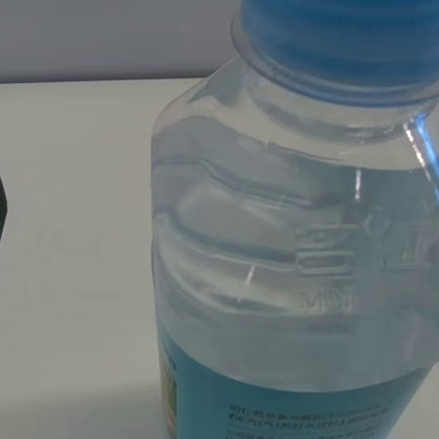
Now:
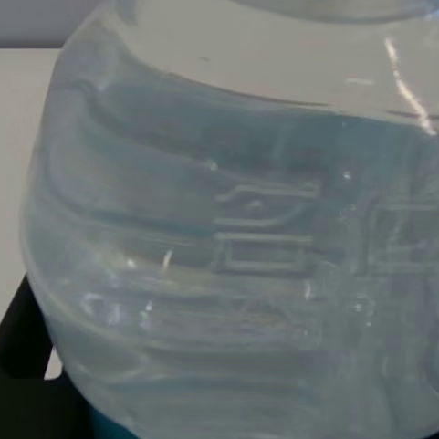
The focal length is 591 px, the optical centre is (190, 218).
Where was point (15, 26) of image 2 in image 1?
[45, 64]
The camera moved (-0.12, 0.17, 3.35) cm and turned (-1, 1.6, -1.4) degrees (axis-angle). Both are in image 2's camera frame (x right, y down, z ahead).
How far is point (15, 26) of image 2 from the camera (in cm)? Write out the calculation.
Same point in image 1: (45, 64)
Lens distortion: small
With the camera's turn undone = (45, 64) rotated by (1, -1.6, 1.4) degrees = (31, 48)
Shift in y = 48 - 26 = 22 px
Pixels from centre = 48 - 218 = -170 px
Depth = (focal length × move down - pixels from centre × move ahead) / shift = (591 × 0.17 - (-170) × 3.35) / 22 = (100.47 - (-569.5)) / 22 = 669.97 / 22 = 30.5 cm
